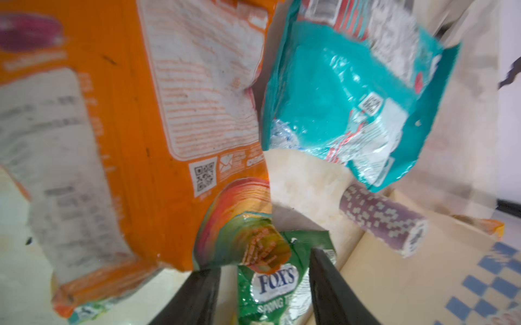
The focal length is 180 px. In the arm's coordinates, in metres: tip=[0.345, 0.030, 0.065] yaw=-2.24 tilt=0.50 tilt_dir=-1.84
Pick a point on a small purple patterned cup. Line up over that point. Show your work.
Small purple patterned cup: at (380, 219)
Going straight down, the gripper lands at: (252, 243)
Offset right in the image ≈ 0.129 m
Offset up in the image ≈ -0.026 m (as if seen from straight overhead; perspective puts the point's pixel above the landing spot)
Image right, in the arm's axes = (cos(yaw), sin(yaw)) = (cos(-2.24), sin(-2.24)) = (-0.620, -0.784)
Image up, in the arm's axes = (-sin(yaw), cos(yaw)) = (0.784, -0.620)
Move = offset right × image right + offset up × image up = 0.129 × (-0.620, -0.784) + (-0.026) × (0.784, -0.620) = (-0.100, -0.085) m
New position = tip + move = (0.345, 0.030) + (-0.100, -0.085) = (0.245, -0.055) m
Length of the move = √((-0.100)² + (-0.085)²) = 0.131 m
Lined up before moving (within 0.02 m)? 0.131 ≥ 0.02, so no
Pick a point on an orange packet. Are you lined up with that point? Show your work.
Orange packet: at (113, 141)
Going straight down, the gripper lands at: (252, 243)
Offset right in the image ≈ -0.051 m
Offset up in the image ≈ 0.063 m
Image right, in the arm's axes = (cos(yaw), sin(yaw)) = (cos(-2.24), sin(-2.24)) = (-0.620, -0.784)
Image up, in the arm's axes = (-sin(yaw), cos(yaw)) = (0.784, -0.620)
Move = offset right × image right + offset up × image up = -0.051 × (-0.620, -0.784) + 0.063 × (0.784, -0.620) = (0.081, 0.001) m
New position = tip + move = (0.345, 0.030) + (0.081, 0.001) = (0.426, 0.031) m
Length of the move = √(0.081² + 0.001²) = 0.081 m
Lined up (within 0.02 m)? 0.081 ≥ 0.02, so no
